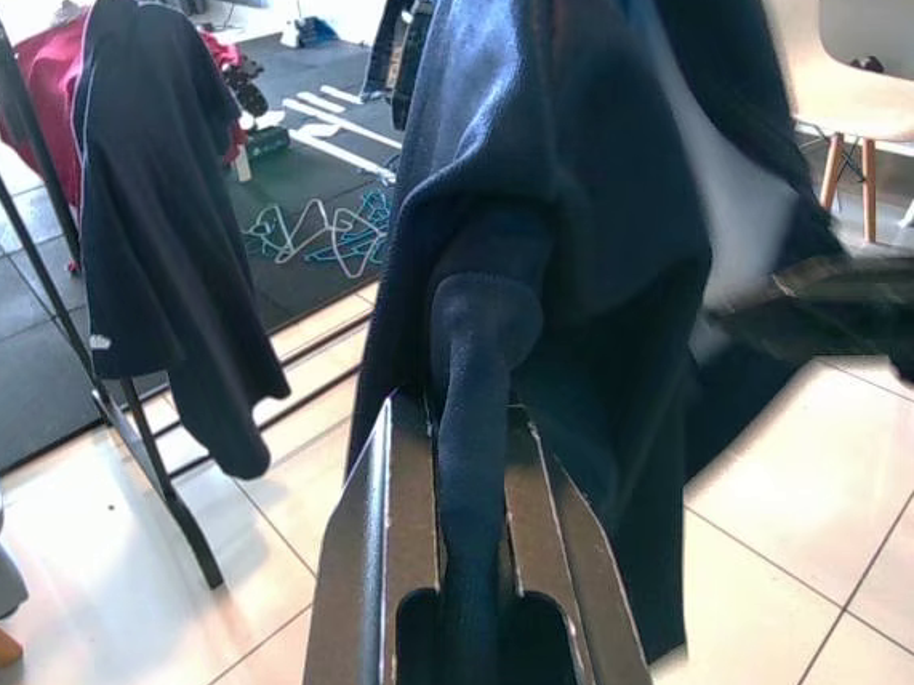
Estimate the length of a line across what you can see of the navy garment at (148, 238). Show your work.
Physical span ≈ 18.6 cm
Opposite edges: (84, 250), (236, 223)
Span in pixels = √((236 − 84)² + (250 − 223)²) = 154 px
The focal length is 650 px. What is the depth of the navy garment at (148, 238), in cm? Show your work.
Depth = focal length × physical span ÷ span in pixels = 650 × 18.6 ÷ 154 = 78.5 cm
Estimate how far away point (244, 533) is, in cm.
107.6
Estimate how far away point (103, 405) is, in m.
1.207
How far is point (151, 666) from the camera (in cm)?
91.8
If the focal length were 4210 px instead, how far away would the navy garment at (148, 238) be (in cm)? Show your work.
Depth = focal length × physical span ÷ span in pixels = 4210 × 18.6 ÷ 154 = 508.5 cm
